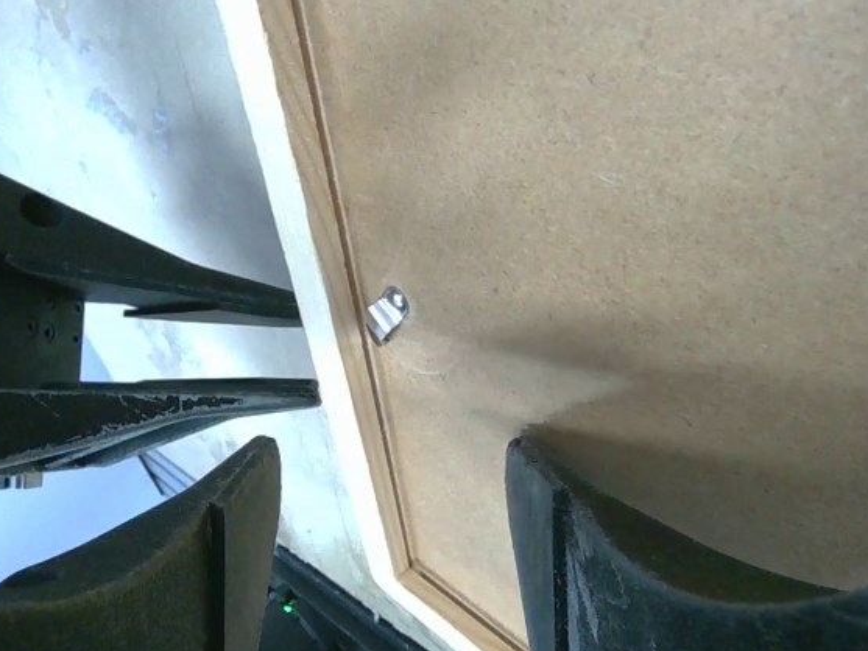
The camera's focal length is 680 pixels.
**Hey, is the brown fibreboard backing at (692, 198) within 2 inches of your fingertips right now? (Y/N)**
N

